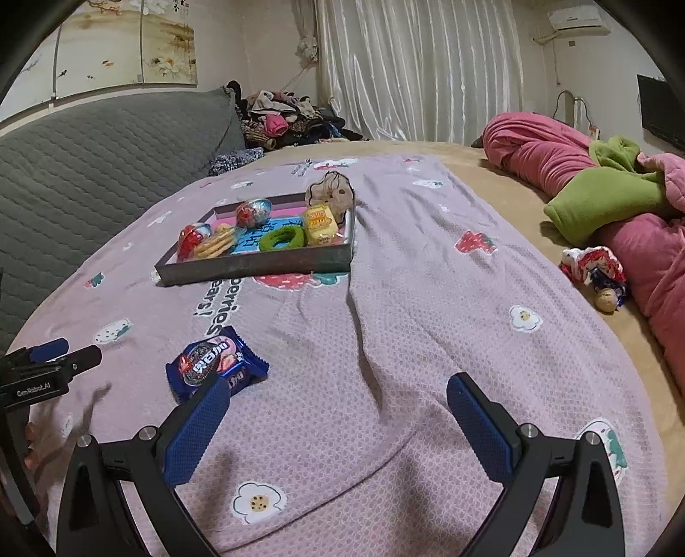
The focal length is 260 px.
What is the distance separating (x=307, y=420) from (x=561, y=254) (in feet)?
1.411

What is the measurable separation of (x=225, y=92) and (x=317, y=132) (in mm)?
790

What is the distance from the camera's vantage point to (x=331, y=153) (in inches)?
42.92

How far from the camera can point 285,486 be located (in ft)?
0.409

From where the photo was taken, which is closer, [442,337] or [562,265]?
[442,337]

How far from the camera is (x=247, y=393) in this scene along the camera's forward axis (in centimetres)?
17.6

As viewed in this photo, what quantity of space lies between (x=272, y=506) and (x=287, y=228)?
351mm

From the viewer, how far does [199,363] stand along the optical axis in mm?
176

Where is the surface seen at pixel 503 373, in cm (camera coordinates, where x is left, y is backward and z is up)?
(-12.0, -16.0, -5.4)

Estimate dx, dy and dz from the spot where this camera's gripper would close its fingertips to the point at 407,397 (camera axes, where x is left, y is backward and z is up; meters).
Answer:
(-0.042, -0.027, -0.026)

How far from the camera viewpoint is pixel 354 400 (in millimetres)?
171

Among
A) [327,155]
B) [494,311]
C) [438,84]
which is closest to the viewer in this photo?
[494,311]

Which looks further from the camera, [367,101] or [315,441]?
[367,101]

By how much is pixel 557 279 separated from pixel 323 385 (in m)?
0.306

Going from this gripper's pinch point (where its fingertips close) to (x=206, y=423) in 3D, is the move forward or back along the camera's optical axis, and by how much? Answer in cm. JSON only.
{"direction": "back", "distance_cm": 4.7}

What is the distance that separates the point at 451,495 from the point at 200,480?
15.4cm

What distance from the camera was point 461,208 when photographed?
1.401 feet

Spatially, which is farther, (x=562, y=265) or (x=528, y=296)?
(x=562, y=265)

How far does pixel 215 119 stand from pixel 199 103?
155 millimetres

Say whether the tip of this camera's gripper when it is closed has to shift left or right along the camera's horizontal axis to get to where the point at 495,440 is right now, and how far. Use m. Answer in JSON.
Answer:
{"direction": "right", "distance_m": 0.048}

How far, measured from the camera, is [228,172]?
3.686 feet

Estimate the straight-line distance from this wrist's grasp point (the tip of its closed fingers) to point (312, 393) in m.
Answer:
0.059

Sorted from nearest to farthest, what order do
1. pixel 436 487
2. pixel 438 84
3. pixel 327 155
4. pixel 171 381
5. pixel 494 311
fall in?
pixel 436 487
pixel 171 381
pixel 494 311
pixel 327 155
pixel 438 84

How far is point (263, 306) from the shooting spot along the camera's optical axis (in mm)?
265

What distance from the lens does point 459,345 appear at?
191 millimetres

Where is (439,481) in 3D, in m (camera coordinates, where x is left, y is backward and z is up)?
(-0.058, -0.118, -0.106)

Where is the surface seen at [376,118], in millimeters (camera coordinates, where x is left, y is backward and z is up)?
(-338, -2033, 1703)
